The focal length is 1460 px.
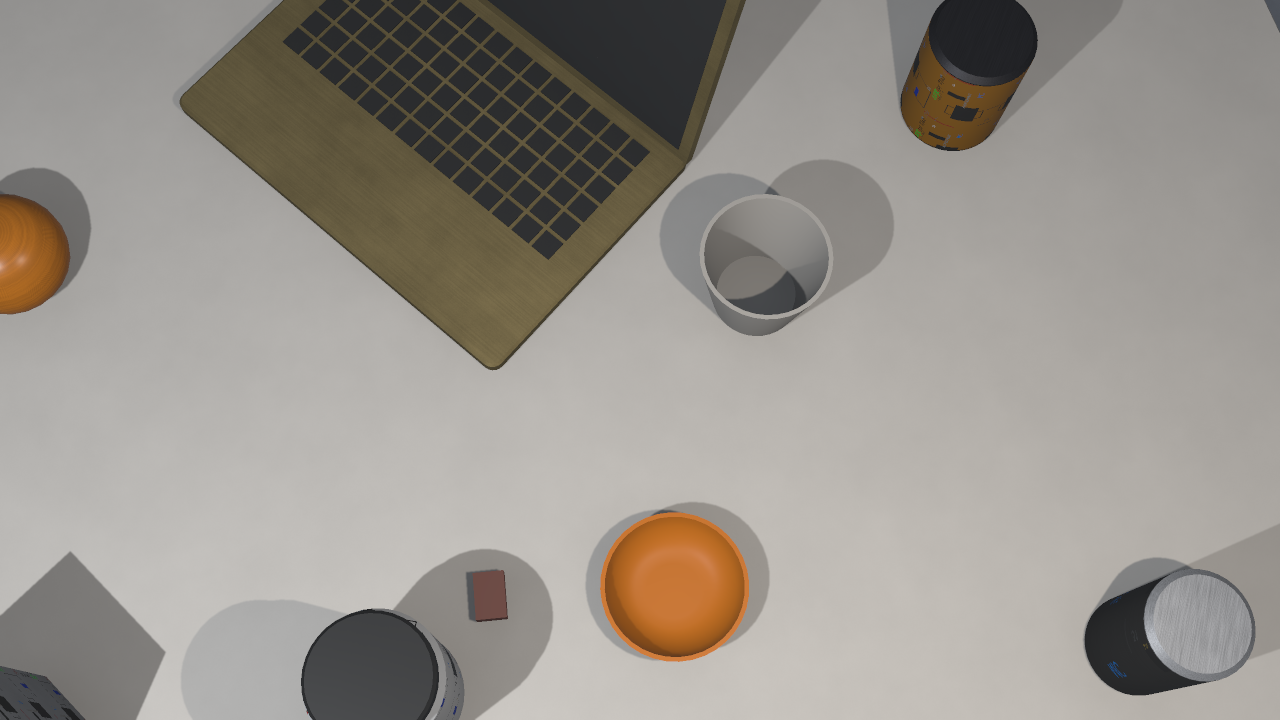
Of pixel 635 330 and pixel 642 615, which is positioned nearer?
pixel 642 615

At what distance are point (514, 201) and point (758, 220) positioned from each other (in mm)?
178

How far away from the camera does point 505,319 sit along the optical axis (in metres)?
1.022

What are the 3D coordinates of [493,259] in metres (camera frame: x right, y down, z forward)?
(-0.104, -0.071, 1.035)

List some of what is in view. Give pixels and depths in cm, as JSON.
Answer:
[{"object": "laptop", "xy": [471, 137], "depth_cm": 106.1}, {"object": "can", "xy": [1171, 634], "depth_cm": 85.7}]

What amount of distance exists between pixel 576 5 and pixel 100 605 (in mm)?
519

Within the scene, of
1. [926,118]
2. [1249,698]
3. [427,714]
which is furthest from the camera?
[926,118]

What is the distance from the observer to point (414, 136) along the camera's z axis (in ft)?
3.480

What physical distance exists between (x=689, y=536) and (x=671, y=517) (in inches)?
0.85

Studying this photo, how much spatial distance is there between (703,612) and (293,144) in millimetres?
446

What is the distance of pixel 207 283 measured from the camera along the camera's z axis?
1.038m

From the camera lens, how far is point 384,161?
1.056 metres

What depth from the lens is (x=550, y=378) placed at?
102.3cm

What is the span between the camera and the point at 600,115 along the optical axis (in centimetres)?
106.9

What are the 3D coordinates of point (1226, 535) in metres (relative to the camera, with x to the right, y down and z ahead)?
(0.401, 0.120, 0.999)

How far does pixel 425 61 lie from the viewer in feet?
3.539

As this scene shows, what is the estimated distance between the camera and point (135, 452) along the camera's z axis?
1.001m

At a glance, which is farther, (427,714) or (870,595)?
(870,595)
